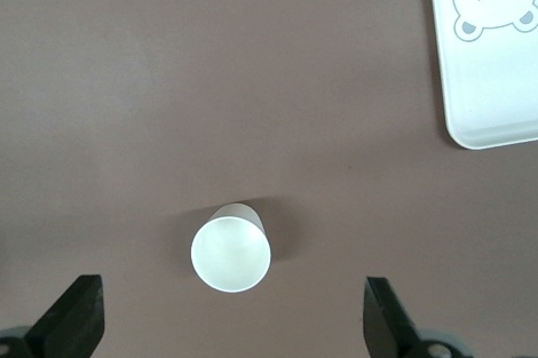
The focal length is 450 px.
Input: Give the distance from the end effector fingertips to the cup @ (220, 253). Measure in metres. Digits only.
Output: 0.329
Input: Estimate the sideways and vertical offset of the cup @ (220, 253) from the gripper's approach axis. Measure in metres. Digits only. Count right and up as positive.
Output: [-0.035, -0.097]
